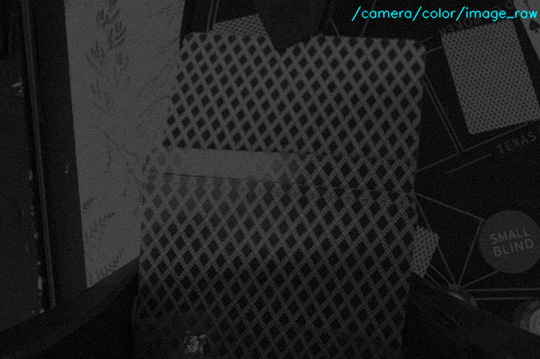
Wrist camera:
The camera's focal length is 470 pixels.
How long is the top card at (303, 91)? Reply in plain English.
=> Best guess, 6.0 cm.
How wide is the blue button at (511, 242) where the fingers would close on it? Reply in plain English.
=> Best guess: 5.1 cm.
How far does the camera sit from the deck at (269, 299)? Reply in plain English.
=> About 10.8 cm from the camera.
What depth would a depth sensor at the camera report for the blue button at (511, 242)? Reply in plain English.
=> Somewhere near 37.3 cm.
